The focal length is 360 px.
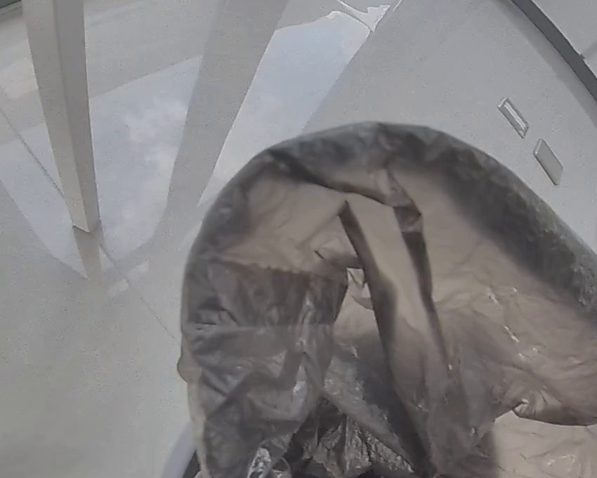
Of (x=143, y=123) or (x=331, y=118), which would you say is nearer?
(x=143, y=123)

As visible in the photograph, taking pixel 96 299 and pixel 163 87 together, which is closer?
pixel 96 299

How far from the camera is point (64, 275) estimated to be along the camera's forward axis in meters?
0.338

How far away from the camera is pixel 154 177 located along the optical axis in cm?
43.2

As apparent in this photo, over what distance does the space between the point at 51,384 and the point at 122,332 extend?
0.306 feet

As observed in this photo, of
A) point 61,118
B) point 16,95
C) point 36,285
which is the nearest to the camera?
point 61,118

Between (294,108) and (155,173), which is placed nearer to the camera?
(155,173)

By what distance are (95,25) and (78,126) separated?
1.315 ft

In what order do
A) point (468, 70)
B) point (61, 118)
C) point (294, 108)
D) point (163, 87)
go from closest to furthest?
point (61, 118) < point (163, 87) < point (294, 108) < point (468, 70)

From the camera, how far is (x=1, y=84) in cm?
38.0

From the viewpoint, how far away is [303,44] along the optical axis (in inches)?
26.86

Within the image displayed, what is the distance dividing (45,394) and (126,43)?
1.699 feet

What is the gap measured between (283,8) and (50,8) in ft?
2.247

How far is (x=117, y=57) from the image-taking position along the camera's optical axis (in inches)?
18.95

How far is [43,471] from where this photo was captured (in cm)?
25.3

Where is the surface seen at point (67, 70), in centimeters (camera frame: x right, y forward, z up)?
(-13.7, 18.6, 10.9)

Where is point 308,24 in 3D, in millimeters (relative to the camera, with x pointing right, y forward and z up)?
(35, 726, 455)

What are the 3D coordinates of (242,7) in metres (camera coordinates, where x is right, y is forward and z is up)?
(-0.093, 0.658, 0.463)

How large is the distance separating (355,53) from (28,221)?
704mm

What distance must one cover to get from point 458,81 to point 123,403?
1.046 meters

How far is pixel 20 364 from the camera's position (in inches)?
11.13

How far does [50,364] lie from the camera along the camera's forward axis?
0.297 metres

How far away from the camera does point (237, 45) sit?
60.1 centimetres
